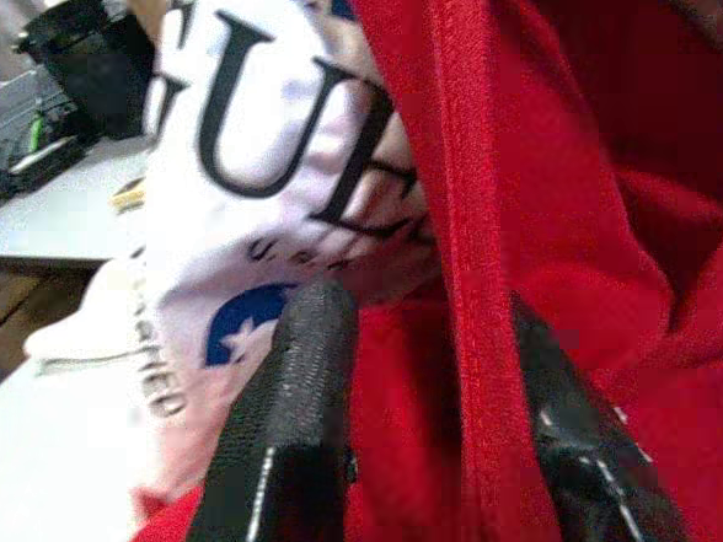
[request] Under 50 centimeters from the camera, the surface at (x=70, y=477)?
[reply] yep
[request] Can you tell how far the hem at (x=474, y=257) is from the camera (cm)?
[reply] 6.2 centimeters
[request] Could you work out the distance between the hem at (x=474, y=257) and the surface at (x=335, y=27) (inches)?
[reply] 3.1 inches
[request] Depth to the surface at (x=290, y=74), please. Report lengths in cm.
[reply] 11.7 centimeters
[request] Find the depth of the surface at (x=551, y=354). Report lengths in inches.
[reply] 2.7 inches
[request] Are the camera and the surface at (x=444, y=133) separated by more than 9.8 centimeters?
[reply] nope
